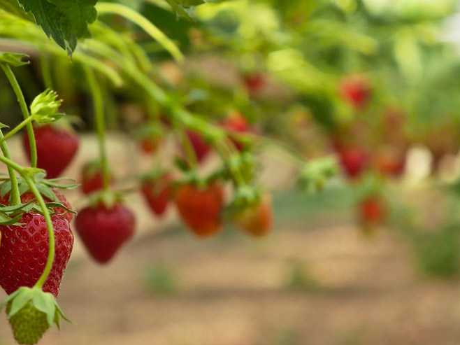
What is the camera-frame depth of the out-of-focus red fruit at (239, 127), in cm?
141.3
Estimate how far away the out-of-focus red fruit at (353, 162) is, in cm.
210.8
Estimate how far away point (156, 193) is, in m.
1.119
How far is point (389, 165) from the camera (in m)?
2.895
